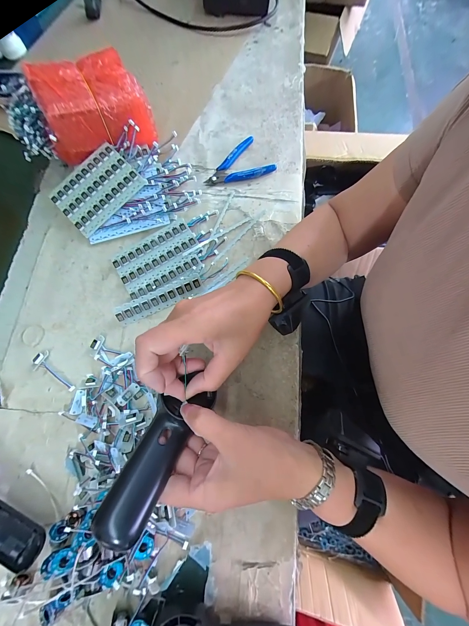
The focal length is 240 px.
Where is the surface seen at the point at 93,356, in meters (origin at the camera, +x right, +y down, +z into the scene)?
(-0.193, 0.059, 0.325)

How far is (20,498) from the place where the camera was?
0.284 meters

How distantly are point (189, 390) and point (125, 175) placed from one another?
34.7 cm

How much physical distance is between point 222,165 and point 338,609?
1024 millimetres

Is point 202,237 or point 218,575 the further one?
point 202,237

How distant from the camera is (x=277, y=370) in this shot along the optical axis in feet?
1.061

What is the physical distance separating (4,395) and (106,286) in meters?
0.190

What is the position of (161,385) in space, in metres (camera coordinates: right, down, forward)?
(-0.060, 0.061, 0.198)

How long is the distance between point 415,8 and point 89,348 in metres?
2.747

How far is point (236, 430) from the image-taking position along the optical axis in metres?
0.202

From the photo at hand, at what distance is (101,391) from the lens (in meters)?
0.307

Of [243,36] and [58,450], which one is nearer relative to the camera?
[58,450]

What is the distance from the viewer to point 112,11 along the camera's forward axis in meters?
0.539

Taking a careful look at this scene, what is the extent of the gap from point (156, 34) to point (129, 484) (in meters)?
0.811

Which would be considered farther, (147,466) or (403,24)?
(403,24)

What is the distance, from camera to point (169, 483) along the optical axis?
0.212 m

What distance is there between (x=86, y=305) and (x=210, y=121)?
39.7 cm

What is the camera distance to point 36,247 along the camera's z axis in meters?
0.379

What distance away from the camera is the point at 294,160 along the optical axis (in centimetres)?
41.6

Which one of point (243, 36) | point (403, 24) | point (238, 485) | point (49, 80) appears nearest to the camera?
point (238, 485)

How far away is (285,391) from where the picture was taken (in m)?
0.316

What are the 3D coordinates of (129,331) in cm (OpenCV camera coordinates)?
(-15.0, 2.6, 33.8)

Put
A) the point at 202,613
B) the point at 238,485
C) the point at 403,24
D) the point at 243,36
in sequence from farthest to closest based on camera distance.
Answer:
the point at 403,24 > the point at 243,36 > the point at 202,613 > the point at 238,485
